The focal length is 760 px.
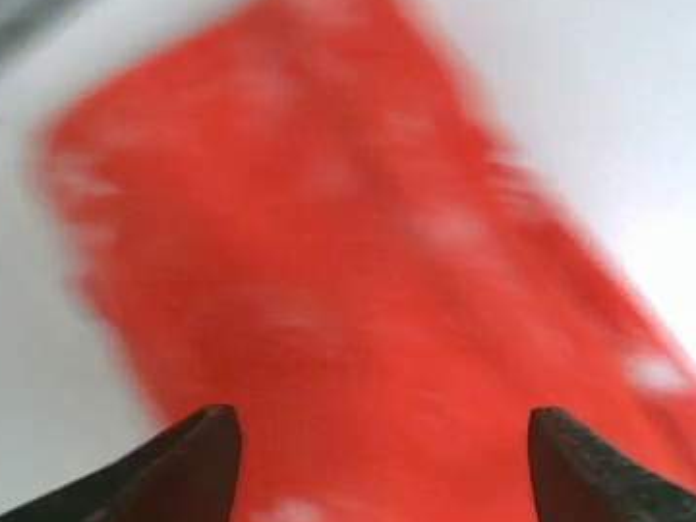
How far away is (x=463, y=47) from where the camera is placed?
0.259 m

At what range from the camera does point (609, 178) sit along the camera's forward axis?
10.15 inches

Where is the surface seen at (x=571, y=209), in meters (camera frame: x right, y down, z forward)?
(0.077, -0.017, 0.257)

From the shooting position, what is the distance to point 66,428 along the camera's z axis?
0.825ft

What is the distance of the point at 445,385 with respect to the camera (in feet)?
0.813

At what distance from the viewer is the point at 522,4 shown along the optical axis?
261mm

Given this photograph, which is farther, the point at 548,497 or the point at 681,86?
the point at 681,86

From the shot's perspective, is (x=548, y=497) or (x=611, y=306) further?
(x=611, y=306)

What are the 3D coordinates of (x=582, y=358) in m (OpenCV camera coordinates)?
(0.079, 0.033, 0.249)

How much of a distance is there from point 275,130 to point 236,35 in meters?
0.034

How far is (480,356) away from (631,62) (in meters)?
0.114

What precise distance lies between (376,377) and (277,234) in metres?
0.057

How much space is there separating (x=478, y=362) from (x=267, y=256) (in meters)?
0.078

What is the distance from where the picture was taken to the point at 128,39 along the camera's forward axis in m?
0.258

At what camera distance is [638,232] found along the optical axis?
0.257 m

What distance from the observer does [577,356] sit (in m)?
0.248

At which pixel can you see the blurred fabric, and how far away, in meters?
[368,290], 0.247 meters
